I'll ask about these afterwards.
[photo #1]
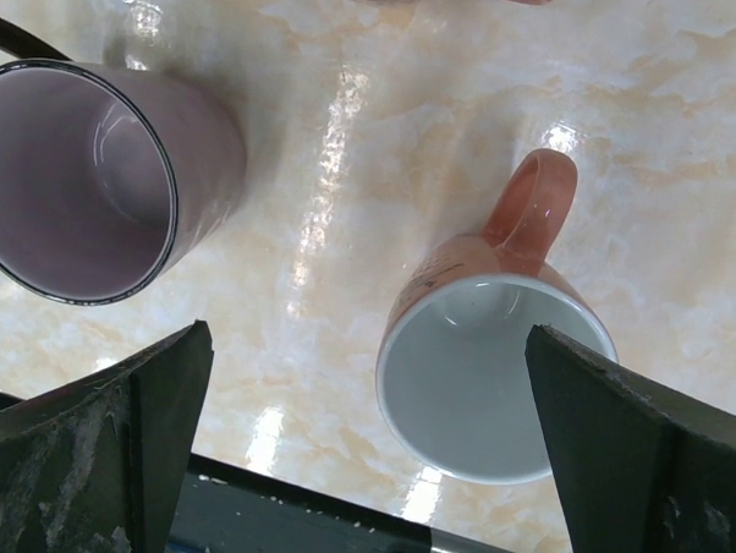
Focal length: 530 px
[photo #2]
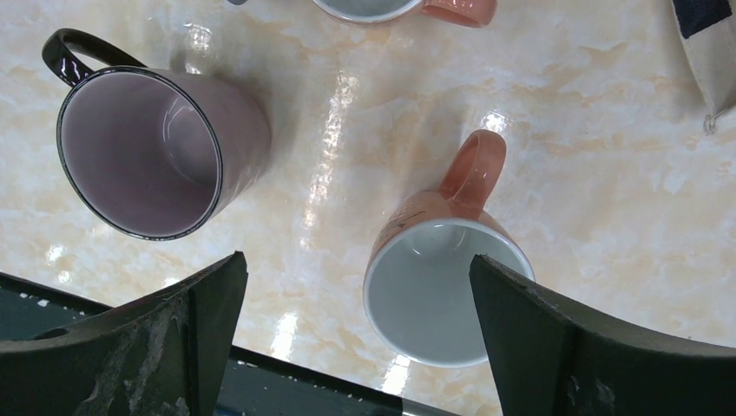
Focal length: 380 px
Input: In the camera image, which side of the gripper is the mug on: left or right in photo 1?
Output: Left.
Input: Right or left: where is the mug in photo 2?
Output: Left.
